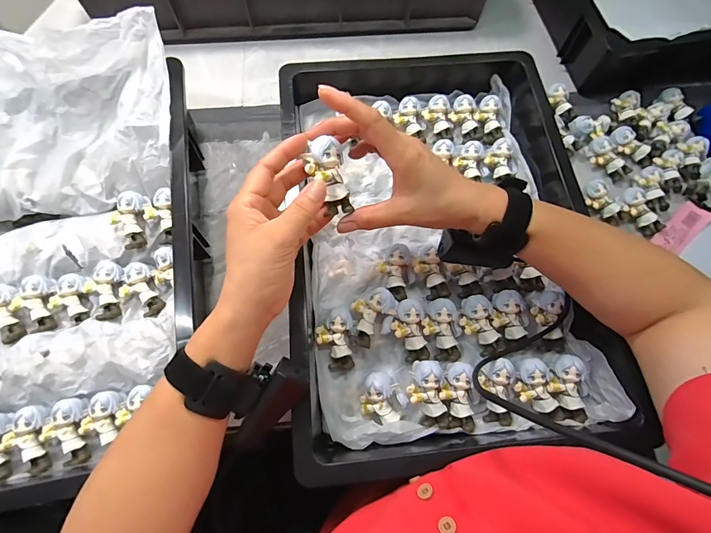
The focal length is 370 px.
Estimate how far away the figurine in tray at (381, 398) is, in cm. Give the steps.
Edges: (381, 371), (381, 425)
Real span ≈ 5.1 cm
Span in pixels = 425 - 371 = 54 px
Distance = focal length · real span / span in pixels = 370 · 5.1 / 54 = 34.9 cm
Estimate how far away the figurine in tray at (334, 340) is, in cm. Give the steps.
Edges: (334, 310), (338, 372)
Real span ≈ 6.2 cm
Span in pixels = √((338 - 334)² + (372 - 310)²) = 62 px
Distance = focal length · real span / span in pixels = 370 · 6.2 / 62 = 37.0 cm
